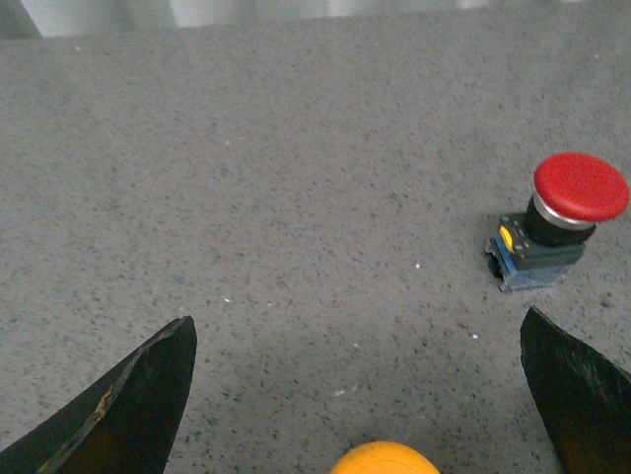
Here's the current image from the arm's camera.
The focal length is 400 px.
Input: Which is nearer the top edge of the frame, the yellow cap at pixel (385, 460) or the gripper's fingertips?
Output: the gripper's fingertips
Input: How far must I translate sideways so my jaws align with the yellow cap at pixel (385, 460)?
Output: right 0.4 in
